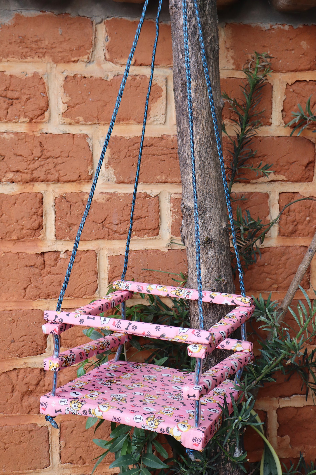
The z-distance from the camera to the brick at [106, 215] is 129.8 centimetres.
